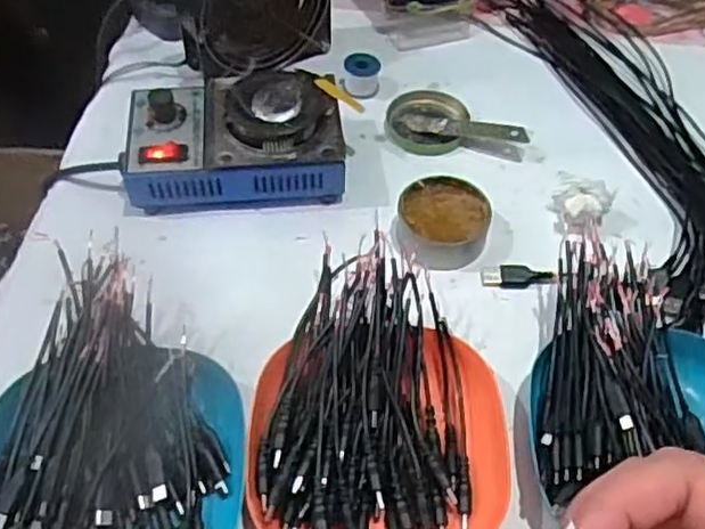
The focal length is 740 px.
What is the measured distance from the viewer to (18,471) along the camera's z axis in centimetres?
38.7

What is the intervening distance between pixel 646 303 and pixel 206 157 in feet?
0.99

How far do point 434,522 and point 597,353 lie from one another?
0.13m

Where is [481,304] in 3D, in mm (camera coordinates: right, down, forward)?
(86, 27, 488)

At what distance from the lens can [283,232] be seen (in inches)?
20.81

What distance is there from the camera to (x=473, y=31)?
667 millimetres

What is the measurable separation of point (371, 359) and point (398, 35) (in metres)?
0.35

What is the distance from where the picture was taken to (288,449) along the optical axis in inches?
15.50

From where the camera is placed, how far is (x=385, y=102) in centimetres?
60.8

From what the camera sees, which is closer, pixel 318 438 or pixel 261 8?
pixel 318 438

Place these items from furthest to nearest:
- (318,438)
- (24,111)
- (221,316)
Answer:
(24,111), (221,316), (318,438)

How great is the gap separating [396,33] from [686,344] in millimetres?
366

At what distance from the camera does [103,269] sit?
1.427 ft

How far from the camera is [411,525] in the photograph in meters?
0.39

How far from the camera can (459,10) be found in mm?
669

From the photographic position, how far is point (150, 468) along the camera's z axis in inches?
15.66

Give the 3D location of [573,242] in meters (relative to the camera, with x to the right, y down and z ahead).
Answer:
(0.136, -0.014, 0.448)

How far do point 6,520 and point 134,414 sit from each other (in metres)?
0.08

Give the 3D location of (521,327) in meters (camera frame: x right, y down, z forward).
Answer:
(0.111, 0.042, 0.480)

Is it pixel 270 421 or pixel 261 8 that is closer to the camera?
pixel 270 421

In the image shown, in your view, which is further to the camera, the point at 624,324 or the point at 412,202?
the point at 412,202

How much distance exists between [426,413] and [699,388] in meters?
0.17

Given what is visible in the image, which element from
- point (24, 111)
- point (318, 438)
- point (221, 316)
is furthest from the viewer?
point (24, 111)
